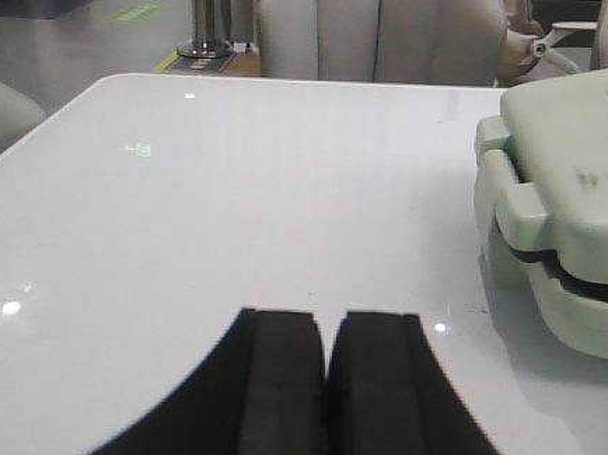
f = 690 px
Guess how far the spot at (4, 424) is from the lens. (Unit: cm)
35.7 cm.
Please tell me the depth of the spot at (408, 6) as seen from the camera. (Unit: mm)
1412 mm.
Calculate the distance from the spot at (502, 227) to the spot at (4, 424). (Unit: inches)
11.3 in.
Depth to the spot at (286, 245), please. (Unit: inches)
20.5 in.
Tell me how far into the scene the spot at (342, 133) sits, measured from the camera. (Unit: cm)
74.7 cm.
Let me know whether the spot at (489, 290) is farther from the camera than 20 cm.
Yes.
